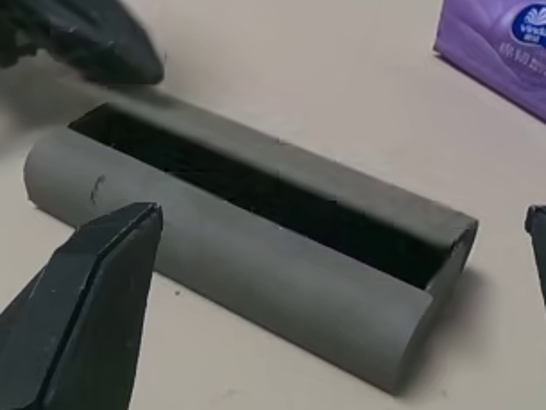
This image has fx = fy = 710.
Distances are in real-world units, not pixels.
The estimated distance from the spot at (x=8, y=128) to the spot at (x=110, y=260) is 22.4 cm.
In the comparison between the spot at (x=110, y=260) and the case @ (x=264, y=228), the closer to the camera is the spot at (x=110, y=260).
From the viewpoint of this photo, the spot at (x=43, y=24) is 27.4 cm away.
